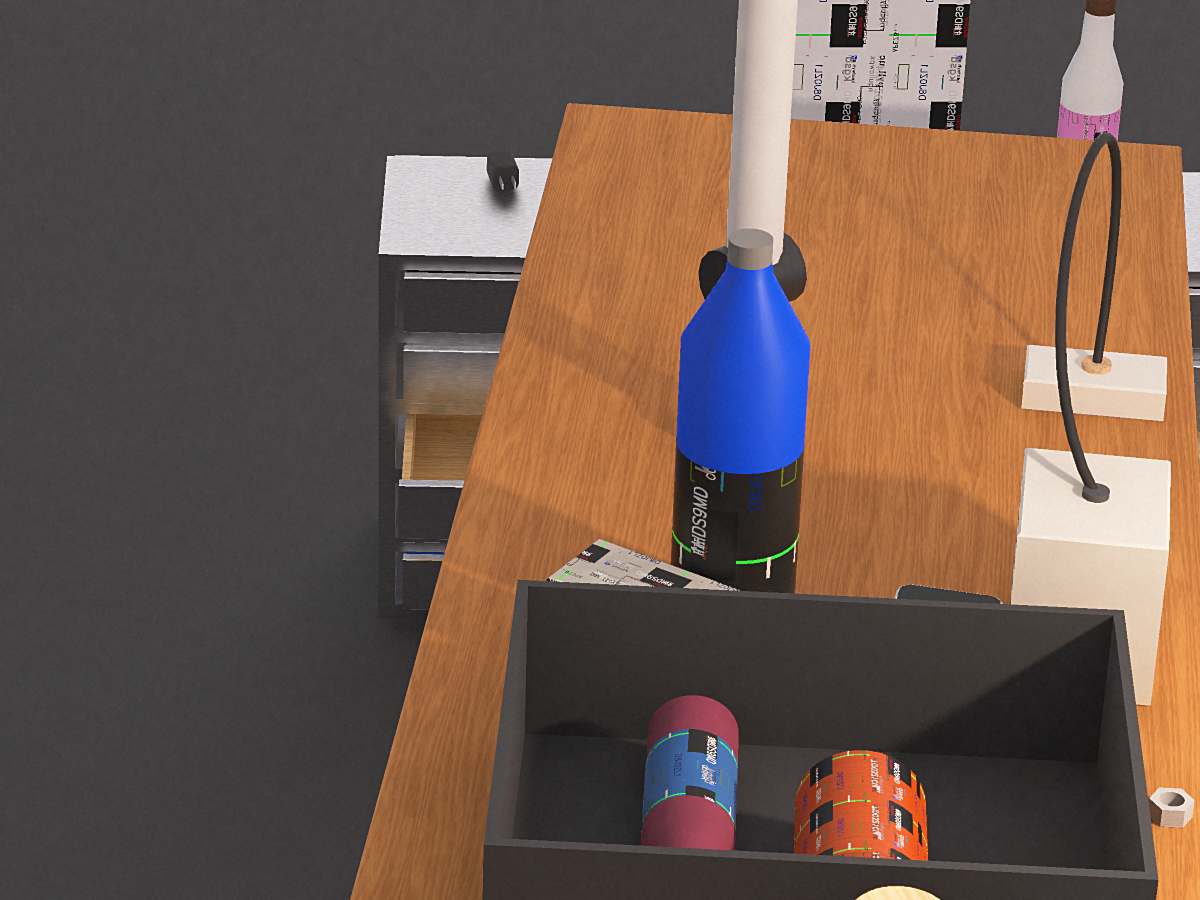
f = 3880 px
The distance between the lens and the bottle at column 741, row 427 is 2.61 m.
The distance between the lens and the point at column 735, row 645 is 2.57 m.
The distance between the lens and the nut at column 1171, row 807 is 2.54 m.
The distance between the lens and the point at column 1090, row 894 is 2.30 m.
